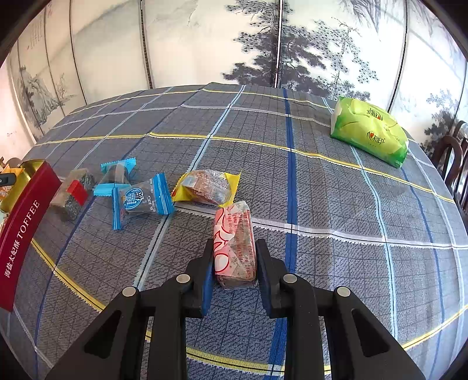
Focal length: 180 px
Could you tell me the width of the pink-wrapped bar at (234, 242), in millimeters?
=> About 24 mm.
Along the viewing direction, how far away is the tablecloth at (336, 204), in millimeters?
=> About 155 mm.
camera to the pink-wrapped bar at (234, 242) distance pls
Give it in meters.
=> About 0.101 m.
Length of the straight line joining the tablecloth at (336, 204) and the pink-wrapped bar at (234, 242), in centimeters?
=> About 11.4 cm.
